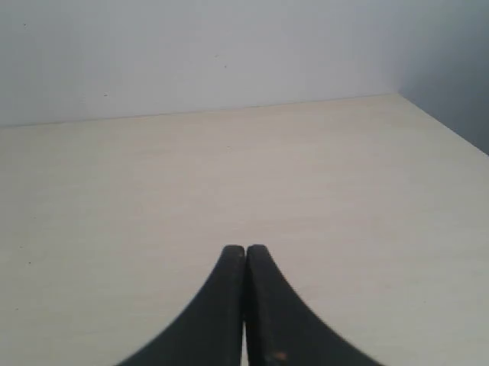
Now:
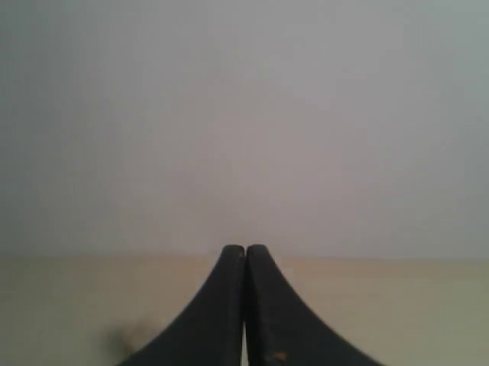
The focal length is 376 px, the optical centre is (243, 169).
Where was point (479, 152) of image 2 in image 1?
out of view
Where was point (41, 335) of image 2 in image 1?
out of view
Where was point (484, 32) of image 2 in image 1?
out of view
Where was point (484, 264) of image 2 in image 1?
[284, 104]
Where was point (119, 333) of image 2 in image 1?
out of view
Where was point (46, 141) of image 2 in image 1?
out of view
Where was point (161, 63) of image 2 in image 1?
out of view
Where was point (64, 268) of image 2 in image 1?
out of view
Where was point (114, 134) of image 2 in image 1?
out of view
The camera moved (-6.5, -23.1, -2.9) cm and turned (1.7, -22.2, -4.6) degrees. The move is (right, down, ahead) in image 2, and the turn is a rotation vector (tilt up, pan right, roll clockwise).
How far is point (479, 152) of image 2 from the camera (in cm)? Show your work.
In image 1: out of view, so can't triangulate
Depth ≈ 52.8 cm
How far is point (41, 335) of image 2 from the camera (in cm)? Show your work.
In image 1: out of view, so can't triangulate
Depth ≈ 58.1 cm
